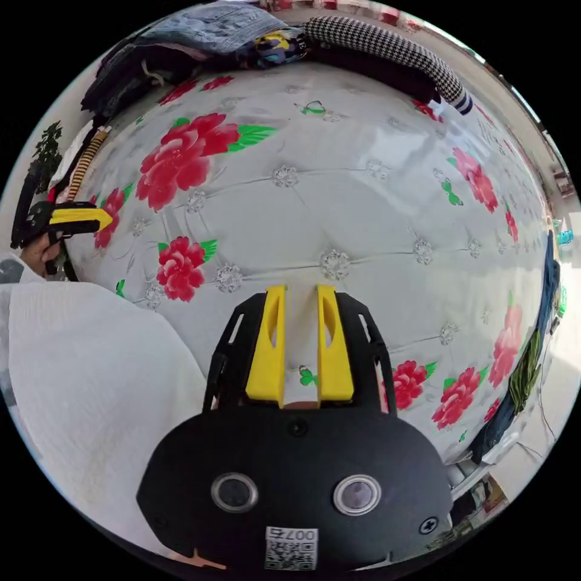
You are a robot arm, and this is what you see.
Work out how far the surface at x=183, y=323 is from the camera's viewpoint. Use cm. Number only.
20

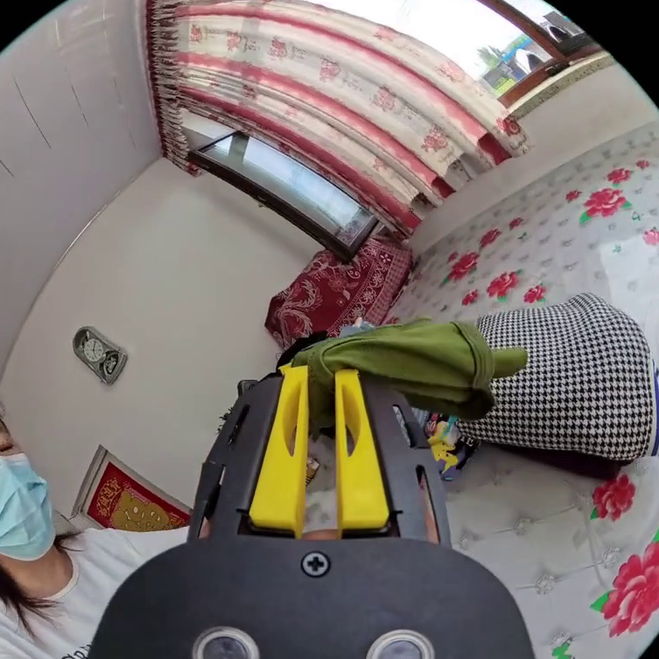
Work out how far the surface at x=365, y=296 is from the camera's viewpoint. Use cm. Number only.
171

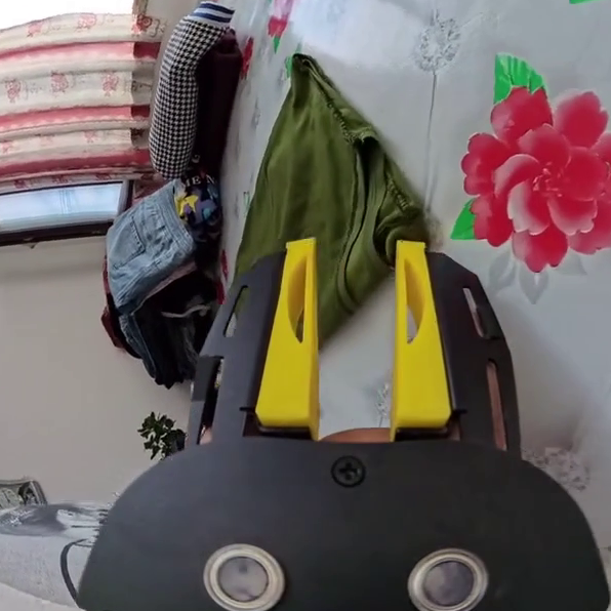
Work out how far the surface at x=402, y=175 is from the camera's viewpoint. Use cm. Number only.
17

